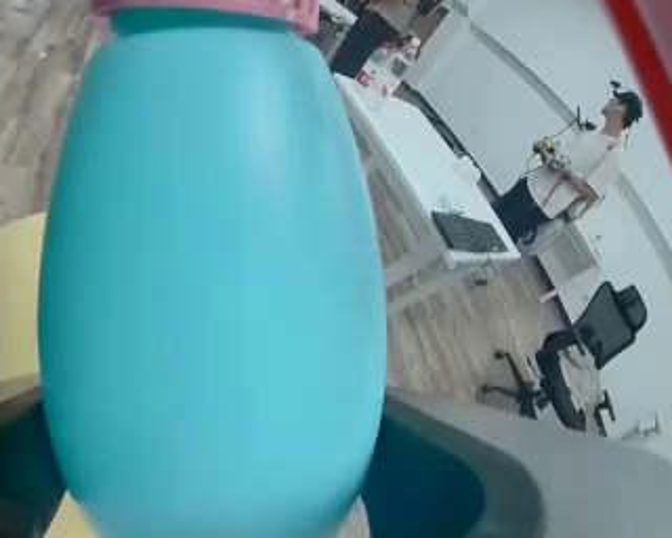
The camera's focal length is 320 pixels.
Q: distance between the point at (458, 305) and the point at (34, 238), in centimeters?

Approximately 284.2 cm.

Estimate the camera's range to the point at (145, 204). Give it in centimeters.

Approximately 3.5 cm.

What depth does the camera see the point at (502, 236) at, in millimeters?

Approximately 1470 mm.

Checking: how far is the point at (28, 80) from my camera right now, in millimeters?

Approximately 1155 mm.

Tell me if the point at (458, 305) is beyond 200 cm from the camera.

Yes.

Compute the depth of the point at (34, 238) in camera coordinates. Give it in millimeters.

Approximately 354 mm.

